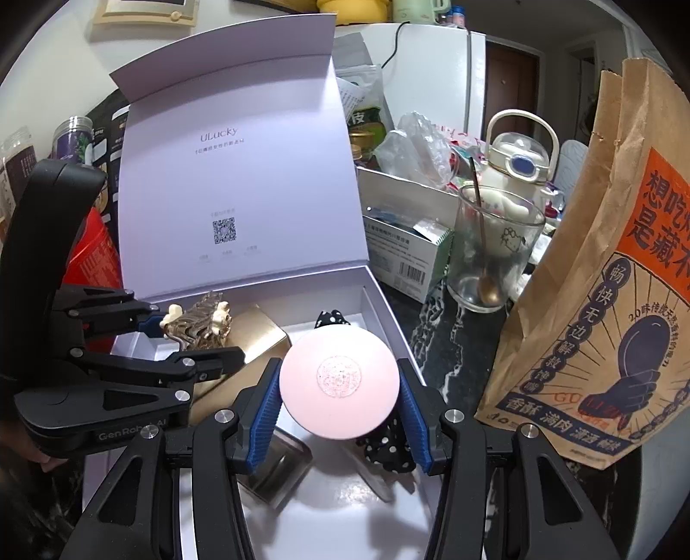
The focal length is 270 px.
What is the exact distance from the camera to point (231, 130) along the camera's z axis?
0.183 m

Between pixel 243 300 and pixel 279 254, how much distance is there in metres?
0.049

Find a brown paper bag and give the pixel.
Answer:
[604,302]

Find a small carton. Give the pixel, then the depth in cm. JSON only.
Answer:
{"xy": [406, 254], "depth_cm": 24.0}

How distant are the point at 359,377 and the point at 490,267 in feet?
0.577

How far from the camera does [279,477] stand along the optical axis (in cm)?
11.9

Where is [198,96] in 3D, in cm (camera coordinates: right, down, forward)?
(-13.5, -18.9, 17.3)

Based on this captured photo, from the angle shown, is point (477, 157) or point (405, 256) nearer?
point (405, 256)

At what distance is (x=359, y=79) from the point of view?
31.7cm

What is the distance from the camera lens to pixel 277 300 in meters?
0.216

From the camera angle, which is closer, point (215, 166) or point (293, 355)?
point (293, 355)

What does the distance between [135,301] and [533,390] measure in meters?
0.259

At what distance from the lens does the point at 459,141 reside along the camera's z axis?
549 millimetres

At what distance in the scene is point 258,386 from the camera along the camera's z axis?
0.095 m

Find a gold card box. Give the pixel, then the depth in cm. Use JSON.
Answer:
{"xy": [255, 336], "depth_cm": 18.3}

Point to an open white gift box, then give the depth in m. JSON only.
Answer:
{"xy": [380, 302], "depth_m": 0.191}

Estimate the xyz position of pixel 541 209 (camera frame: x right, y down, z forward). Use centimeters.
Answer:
(23.1, -9.8, 22.8)

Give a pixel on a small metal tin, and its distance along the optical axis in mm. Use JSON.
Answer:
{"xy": [276, 470], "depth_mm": 121}

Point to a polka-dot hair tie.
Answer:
(388,448)

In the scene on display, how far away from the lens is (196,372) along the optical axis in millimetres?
119

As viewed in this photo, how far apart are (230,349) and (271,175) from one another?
136 millimetres

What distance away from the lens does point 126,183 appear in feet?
0.566
